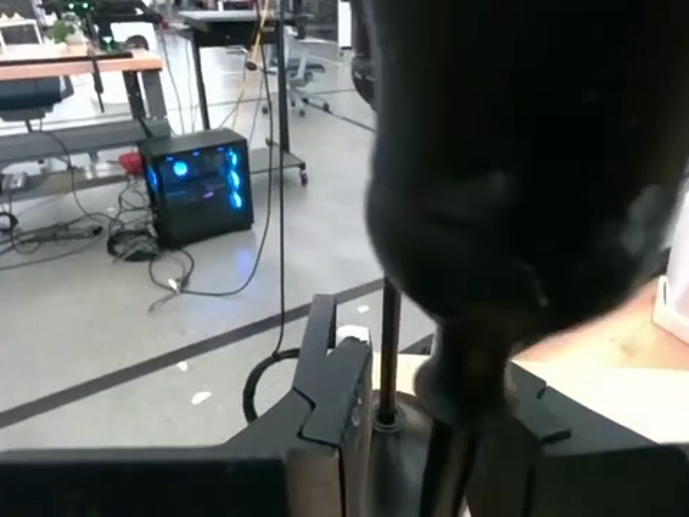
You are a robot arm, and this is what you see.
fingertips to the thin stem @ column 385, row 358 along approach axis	3.6 cm
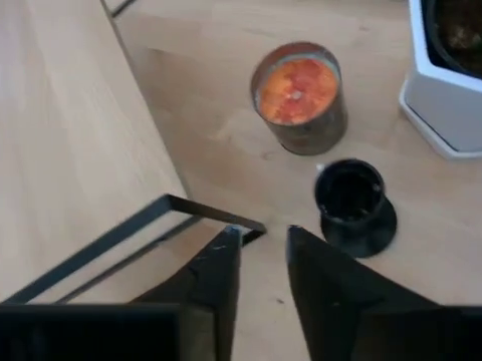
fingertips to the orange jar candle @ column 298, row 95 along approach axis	19.6 cm
